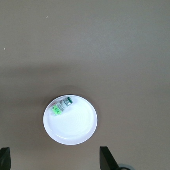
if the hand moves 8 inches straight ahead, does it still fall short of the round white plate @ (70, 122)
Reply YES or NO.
YES
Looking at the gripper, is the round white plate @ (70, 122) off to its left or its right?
right
